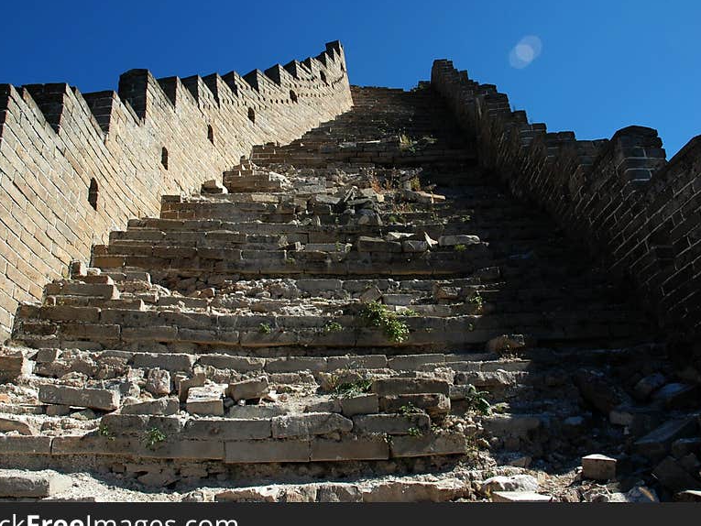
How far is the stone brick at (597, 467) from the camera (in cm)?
444.1
